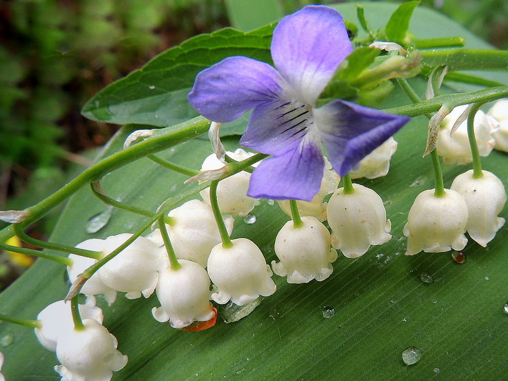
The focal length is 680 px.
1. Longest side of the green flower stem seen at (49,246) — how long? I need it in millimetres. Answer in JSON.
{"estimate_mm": 11}
